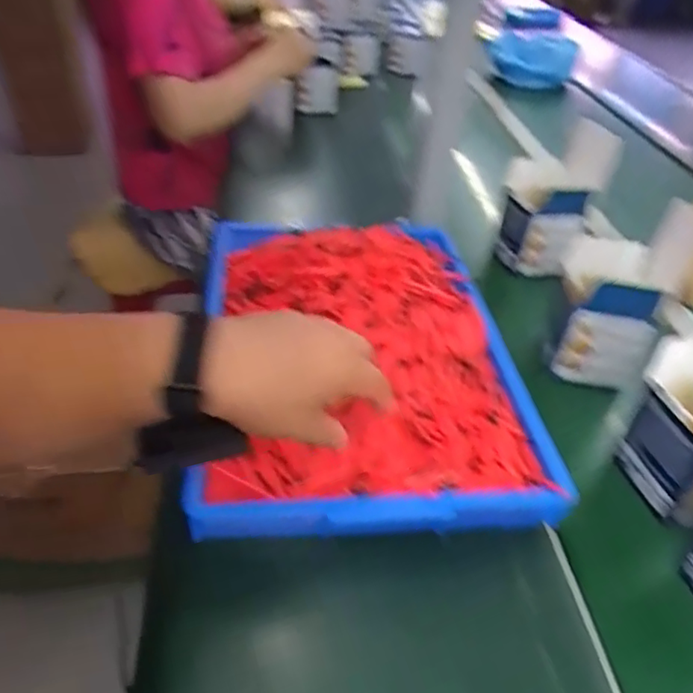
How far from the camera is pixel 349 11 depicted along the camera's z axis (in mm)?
1325

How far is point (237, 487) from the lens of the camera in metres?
0.453

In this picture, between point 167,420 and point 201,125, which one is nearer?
point 167,420

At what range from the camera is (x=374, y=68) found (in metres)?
1.423

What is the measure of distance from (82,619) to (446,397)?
92.0 centimetres

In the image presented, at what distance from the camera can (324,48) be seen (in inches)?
48.08

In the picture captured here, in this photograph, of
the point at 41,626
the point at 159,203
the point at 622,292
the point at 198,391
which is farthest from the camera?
the point at 159,203

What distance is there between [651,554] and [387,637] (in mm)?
237

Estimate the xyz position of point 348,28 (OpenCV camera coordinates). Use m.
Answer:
(0.004, -0.703, 1.310)

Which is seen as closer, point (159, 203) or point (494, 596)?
point (494, 596)

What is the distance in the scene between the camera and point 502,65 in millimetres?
1523

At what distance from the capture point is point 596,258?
629 mm

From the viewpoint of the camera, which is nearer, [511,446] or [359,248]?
[511,446]

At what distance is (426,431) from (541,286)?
385 mm

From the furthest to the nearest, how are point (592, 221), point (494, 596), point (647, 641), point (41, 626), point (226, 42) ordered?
point (41, 626) → point (226, 42) → point (592, 221) → point (647, 641) → point (494, 596)

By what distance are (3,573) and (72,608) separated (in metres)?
0.140

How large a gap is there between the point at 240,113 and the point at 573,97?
100.9 centimetres

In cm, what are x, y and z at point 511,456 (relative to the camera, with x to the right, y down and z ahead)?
(13.5, 9.0, 48.5)

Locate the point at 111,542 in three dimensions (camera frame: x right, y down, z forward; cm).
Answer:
(-39.4, 32.9, 99.7)

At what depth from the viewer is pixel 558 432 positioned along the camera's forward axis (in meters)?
0.772

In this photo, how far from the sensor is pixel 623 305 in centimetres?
56.9

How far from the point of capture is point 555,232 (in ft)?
2.458

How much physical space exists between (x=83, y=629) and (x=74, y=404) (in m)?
0.919
